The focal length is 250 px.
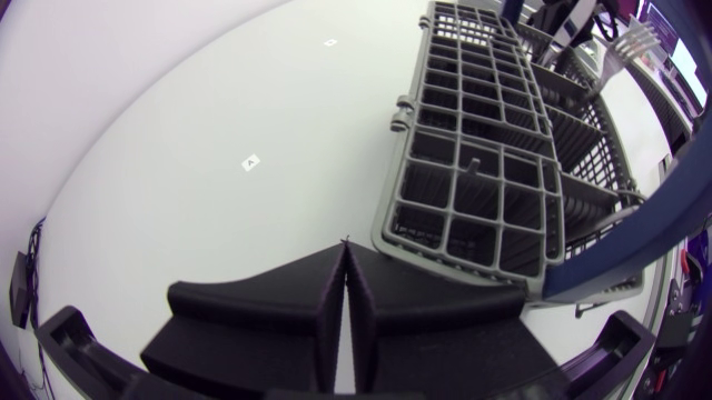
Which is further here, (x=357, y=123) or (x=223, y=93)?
(x=223, y=93)

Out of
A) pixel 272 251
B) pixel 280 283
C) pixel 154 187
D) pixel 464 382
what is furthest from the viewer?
pixel 154 187

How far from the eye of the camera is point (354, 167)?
23.5 centimetres

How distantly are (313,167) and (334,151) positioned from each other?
0.026 m

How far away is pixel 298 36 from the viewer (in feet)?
1.240

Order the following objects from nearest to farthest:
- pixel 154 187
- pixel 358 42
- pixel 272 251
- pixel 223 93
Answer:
pixel 272 251 < pixel 154 187 < pixel 223 93 < pixel 358 42

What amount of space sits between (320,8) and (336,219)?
1.504 ft

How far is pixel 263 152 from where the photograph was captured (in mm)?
254

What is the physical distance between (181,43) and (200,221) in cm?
42.8

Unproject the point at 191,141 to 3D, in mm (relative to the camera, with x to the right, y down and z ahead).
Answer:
(-197, -51, 278)

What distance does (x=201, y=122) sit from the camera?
293 millimetres

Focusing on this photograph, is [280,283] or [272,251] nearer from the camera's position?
[280,283]

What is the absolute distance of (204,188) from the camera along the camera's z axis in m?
0.240

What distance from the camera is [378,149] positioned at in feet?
0.793

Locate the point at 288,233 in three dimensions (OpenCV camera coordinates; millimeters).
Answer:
(-48, 45, 208)

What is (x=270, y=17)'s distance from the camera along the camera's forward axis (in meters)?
0.446

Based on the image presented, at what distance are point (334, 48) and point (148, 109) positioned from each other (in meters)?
0.347

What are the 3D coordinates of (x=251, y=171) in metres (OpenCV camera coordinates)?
(-0.095, -0.010, 0.244)

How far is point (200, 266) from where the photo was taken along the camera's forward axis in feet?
0.648

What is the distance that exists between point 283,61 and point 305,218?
0.827ft

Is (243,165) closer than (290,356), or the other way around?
(290,356)

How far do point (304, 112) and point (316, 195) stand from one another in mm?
107

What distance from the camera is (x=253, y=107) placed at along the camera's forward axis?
0.293m
